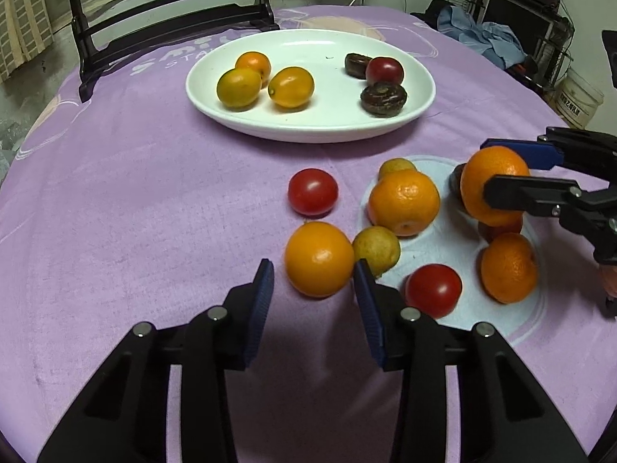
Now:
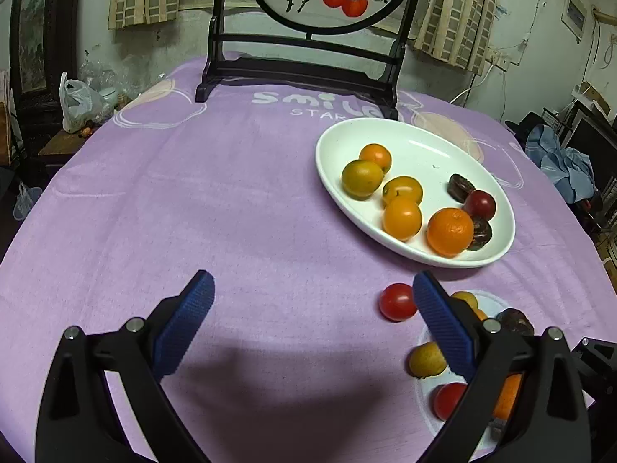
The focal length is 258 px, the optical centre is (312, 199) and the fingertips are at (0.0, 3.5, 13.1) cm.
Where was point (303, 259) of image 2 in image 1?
[192, 188]
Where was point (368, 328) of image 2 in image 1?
[288, 234]
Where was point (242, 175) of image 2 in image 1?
[126, 140]
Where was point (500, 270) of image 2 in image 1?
[435, 131]
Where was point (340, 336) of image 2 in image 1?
[256, 255]
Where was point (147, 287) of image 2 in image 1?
[67, 285]
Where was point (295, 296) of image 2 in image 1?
[194, 228]
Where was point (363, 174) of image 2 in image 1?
[235, 82]
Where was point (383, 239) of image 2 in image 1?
[277, 134]
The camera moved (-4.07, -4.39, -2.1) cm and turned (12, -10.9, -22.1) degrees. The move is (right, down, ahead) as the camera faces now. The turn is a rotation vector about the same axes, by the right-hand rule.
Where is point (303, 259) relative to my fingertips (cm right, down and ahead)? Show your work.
Match in image 1: (192, 188)
Lens distortion: too large to triangulate
Depth: about 20.0 cm
Right of the camera = (x - centre x) * depth / focal length = (303 - 312) * 20.0 / 258 = -0.7 cm
Down from the camera = (y - centre y) * depth / focal length = (259 - 199) * 20.0 / 258 = 4.7 cm
From the fingertips = (right, down, depth) - fingertips = (-0.7, 4.7, 20.0) - (0.0, 3.5, 13.1) = (-0.7, 1.2, 6.9) cm
Would closing now pinch that exact spot? no
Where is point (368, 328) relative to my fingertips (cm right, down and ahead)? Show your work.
Match in image 1: (288, 234)
Lens distortion: too large to triangulate
Depth: about 16.8 cm
Right of the camera: about 4.1 cm
Down from the camera: about 9.4 cm
From the fingertips = (right, down, depth) - fingertips = (4.1, 9.4, 16.8) - (0.0, 3.5, 13.1) = (4.1, 5.9, 3.7) cm
Would closing now pinch that exact spot? no
